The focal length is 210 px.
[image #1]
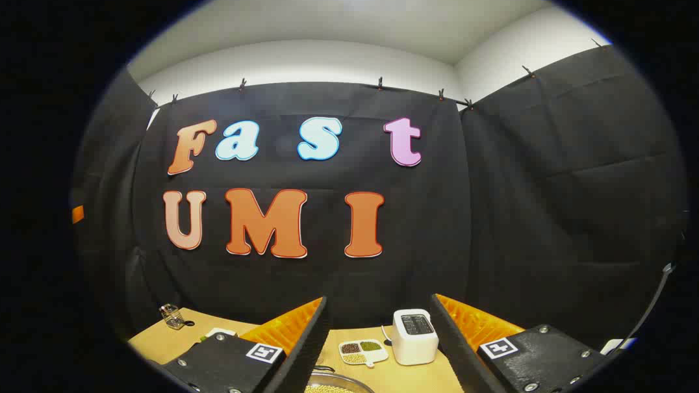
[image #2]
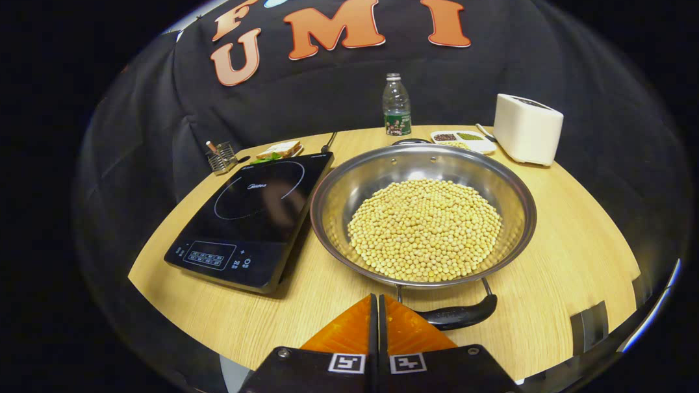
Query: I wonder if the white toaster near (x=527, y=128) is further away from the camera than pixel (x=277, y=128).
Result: Nope
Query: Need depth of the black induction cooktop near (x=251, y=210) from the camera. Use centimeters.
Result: 28cm
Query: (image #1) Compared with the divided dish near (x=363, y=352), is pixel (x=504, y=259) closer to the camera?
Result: Nope
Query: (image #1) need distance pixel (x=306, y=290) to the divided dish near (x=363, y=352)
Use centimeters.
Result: 38cm
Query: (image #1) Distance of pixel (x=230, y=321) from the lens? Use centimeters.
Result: 63cm
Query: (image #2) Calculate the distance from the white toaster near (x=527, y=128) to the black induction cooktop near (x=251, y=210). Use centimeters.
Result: 54cm
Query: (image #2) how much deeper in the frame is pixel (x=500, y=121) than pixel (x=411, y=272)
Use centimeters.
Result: 23cm
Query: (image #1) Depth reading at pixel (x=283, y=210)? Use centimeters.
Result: 80cm
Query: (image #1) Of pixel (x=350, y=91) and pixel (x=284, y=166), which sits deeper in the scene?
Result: Pixel (x=350, y=91)
